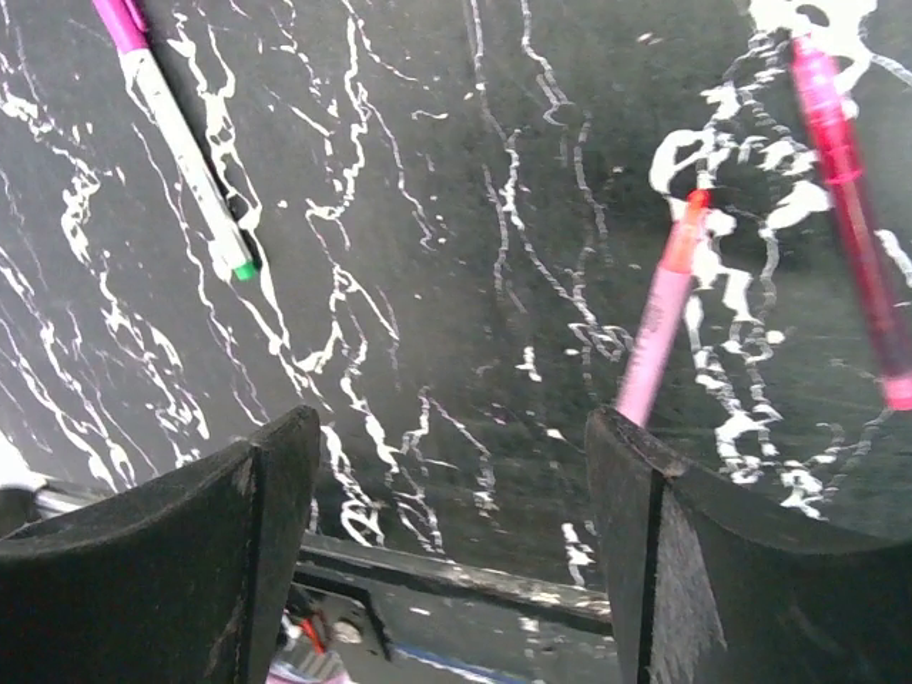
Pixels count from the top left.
**Question:** From the wrist camera's view, which side of the pink cap located at x=130, y=42 faces away from the gripper: left or right? Format: JSON
**Answer:** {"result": "left"}

**Question:** Sliding the pink cap located at x=130, y=42 straight sideways in the image until it meets the pink pen located at x=830, y=128, which direction would it travel: right or left? Format: JSON
**Answer:** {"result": "right"}

**Question:** At a constant speed, which of the pink cap located at x=130, y=42 or the pink pen located at x=830, y=128 would the camera reach sooner if heading straight for it? Format: JSON
**Answer:** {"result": "the pink pen"}

**Question:** If depth keying removed only the more distant of the pink pen located at x=830, y=128 and the pink cap located at x=130, y=42, would the pink cap located at x=130, y=42 disappear from the picture? Format: JSON
**Answer:** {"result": "yes"}

**Question:** A hand reaching in from which edge of the photo is more likely to knock the pink pen located at x=830, y=128, left or right? Format: JSON
**Answer:** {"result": "right"}

